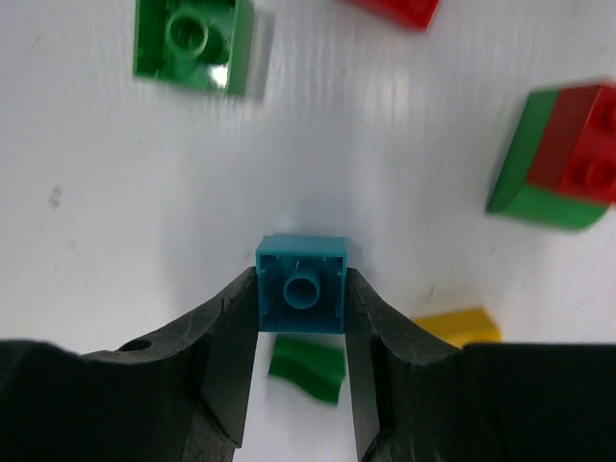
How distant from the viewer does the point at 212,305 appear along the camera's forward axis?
10.2 centimetres

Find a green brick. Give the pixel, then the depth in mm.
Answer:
[193, 43], 122 mm

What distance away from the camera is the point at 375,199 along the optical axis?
0.15 m

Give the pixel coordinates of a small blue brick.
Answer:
[301,284]

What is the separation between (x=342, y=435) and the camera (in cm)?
18.2

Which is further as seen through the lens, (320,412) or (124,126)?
(320,412)

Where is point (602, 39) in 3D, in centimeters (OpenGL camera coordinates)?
(9.8, 6.5, -12.9)

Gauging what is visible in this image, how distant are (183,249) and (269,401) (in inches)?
3.27

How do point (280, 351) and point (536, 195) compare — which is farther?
point (280, 351)

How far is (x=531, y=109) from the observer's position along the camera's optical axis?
13.1 centimetres

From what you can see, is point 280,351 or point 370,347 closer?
point 370,347

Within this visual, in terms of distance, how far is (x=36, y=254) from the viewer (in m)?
0.16

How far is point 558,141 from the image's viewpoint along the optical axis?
112 millimetres

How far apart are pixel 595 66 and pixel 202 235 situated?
6.24 inches

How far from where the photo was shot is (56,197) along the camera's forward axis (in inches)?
6.10

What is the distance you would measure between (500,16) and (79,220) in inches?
7.05

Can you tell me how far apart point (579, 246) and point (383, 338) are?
4.59 inches

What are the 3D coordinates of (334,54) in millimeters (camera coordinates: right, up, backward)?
(7, 62, -134)

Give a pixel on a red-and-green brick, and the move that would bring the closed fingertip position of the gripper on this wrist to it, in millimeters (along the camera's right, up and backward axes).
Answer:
[563, 160], offset (77, 38, 41)

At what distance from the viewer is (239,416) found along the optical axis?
10.6 centimetres
